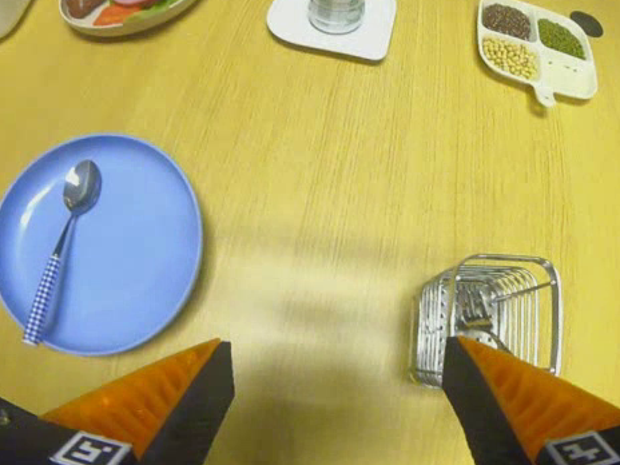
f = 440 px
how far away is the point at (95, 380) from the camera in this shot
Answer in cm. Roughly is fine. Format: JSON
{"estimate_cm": 32}

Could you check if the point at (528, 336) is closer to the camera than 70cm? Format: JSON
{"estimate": true}

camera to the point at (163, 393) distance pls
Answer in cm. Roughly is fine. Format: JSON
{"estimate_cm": 11}

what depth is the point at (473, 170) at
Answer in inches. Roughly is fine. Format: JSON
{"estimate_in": 15}

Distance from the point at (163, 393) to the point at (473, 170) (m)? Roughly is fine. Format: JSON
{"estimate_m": 0.35}

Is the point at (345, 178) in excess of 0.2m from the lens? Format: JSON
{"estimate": true}

